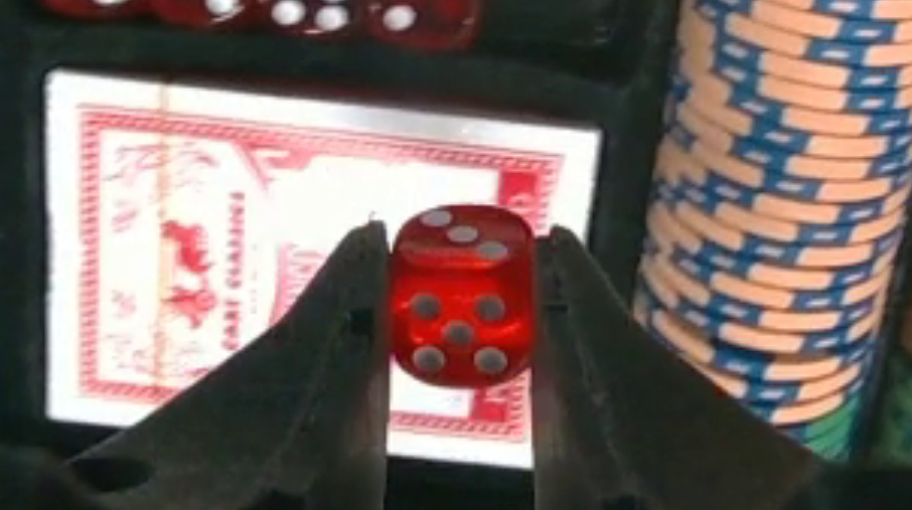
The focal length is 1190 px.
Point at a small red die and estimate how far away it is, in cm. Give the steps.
Pixel: (463, 258)
Endpoints: (463, 206), (463, 387)
Size in the image = 387 − 206 = 181 px
Actual size ≈ 2.3 cm
Depth = focal length × actual size ÷ size in the image = 1190 × 2.3 ÷ 181 = 15.1 cm
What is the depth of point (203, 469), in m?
0.07
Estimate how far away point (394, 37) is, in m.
0.19
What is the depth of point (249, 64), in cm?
19.7
